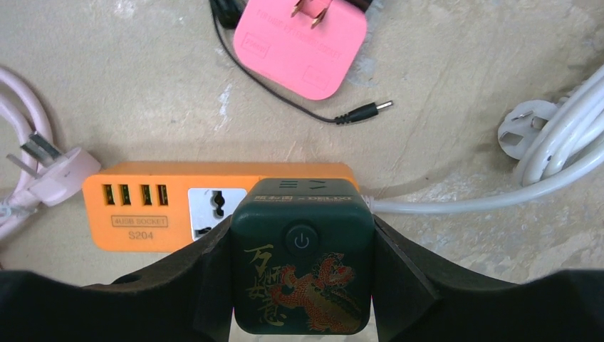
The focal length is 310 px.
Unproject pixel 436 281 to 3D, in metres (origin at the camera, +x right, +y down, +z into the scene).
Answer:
(0.032, 0.026, 0.076)

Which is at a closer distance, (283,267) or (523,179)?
(283,267)

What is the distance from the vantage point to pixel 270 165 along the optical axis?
0.20 metres

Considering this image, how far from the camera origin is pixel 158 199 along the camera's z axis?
176 mm

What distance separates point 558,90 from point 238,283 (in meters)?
0.22

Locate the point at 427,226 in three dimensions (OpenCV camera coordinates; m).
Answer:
(0.082, 0.035, 0.212)

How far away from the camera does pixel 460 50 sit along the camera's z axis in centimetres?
18.5

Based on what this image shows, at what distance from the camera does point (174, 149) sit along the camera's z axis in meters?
0.20

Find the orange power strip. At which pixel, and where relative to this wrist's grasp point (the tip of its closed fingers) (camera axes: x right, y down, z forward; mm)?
[142,206], offset (-93, -8, 28)

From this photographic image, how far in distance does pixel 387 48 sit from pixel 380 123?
4.5 cm

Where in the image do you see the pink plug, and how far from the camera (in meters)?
(53, 174), 0.168 meters

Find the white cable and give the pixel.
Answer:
(556, 142)

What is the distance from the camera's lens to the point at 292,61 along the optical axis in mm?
171

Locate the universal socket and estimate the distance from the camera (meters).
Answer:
[214,209], 0.177 meters

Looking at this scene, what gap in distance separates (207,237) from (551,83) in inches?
8.57

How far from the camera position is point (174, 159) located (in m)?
0.20

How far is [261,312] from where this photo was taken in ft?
0.40

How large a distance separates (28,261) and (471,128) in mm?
320

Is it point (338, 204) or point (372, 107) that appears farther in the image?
point (372, 107)

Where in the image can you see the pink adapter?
(302, 43)

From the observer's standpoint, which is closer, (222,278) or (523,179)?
(222,278)

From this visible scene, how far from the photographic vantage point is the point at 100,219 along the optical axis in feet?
0.59
